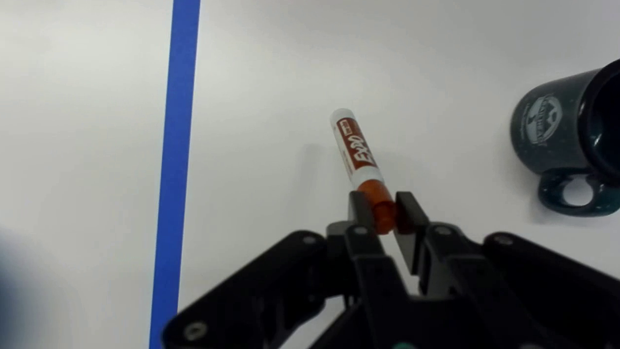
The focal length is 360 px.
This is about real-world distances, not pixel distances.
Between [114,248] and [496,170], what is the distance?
0.375 metres

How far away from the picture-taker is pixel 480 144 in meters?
0.358

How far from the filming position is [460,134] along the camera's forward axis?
355mm

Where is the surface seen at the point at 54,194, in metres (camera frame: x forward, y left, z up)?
(0.326, 0.230, -0.018)

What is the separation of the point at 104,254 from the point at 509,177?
1.302ft

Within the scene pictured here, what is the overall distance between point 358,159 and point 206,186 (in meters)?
0.189

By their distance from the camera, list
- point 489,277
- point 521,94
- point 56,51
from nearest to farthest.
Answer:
point 489,277
point 56,51
point 521,94

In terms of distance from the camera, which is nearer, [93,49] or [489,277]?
[489,277]

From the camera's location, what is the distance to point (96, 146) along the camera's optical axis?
327mm

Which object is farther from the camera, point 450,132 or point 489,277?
point 450,132

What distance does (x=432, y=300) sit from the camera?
95mm

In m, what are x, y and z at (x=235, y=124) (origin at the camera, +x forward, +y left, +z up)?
(0.336, 0.069, 0.047)

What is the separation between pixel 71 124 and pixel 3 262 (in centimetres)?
13.9

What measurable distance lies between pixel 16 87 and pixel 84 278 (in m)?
0.179

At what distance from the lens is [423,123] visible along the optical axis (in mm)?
351

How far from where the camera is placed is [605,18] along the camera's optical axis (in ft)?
1.184

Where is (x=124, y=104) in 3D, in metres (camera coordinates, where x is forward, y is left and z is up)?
(0.326, 0.167, 0.063)

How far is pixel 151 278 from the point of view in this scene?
13.31 inches

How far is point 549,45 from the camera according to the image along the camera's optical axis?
0.357 meters

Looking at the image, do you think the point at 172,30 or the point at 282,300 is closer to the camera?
the point at 282,300

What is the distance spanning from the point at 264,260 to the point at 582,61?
40.8cm

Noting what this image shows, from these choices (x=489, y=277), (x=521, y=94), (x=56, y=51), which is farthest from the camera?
(x=521, y=94)

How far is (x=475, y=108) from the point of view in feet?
1.165
